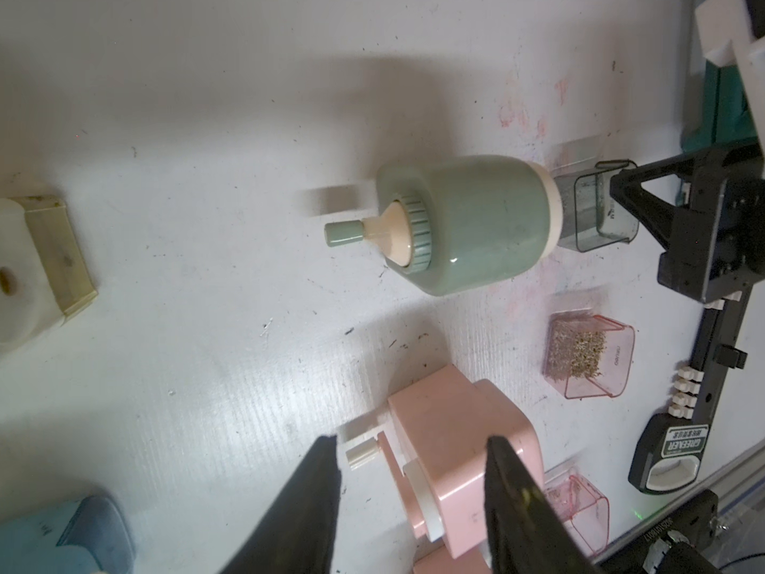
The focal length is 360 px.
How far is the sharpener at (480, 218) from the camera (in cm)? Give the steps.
Real size: about 5.3 cm
Opposite edges: (475, 156), (486, 283)
Size in pixels = sqrt((486 - 475)^2 + (283 - 156)^2) = 127 px
Depth = focal length * real size / size in pixels = 360 * 5.3 / 127 = 15.0 cm
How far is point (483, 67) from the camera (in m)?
0.222
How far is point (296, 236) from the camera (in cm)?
19.7
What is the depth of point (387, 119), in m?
0.204
